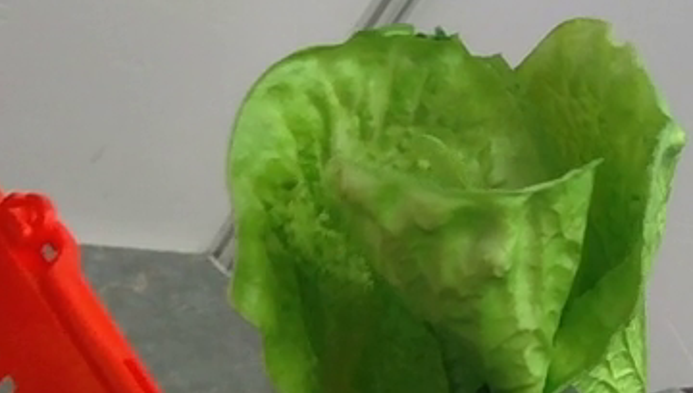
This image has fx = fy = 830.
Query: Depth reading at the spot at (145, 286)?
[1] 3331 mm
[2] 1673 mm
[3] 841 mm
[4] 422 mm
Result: [3] 841 mm
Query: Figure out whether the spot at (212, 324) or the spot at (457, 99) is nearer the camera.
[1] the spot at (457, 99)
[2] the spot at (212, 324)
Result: [1] the spot at (457, 99)
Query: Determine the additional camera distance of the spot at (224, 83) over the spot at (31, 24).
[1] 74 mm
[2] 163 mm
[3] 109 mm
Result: [2] 163 mm
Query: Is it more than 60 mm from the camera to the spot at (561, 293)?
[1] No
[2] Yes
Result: [2] Yes
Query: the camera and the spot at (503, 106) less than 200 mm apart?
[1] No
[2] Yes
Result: [2] Yes
